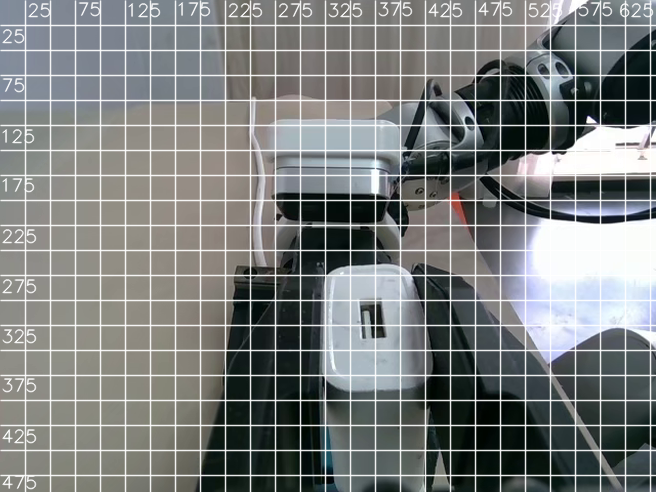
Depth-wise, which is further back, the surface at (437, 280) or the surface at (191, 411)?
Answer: the surface at (191, 411)
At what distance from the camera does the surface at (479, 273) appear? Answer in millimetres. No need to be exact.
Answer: 271 millimeters
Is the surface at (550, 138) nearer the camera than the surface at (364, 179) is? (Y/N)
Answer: N
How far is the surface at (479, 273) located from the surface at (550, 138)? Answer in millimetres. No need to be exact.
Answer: 94 millimeters
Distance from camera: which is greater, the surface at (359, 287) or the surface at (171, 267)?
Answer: the surface at (171, 267)
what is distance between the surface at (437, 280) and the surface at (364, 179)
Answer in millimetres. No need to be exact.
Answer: 63 millimeters
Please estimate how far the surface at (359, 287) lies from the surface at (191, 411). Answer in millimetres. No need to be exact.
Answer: 133 millimeters
